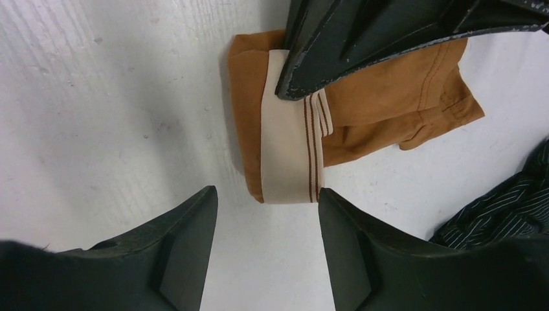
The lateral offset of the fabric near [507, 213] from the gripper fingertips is 27.3 centimetres right.
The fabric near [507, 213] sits 31.8 centimetres from the camera.
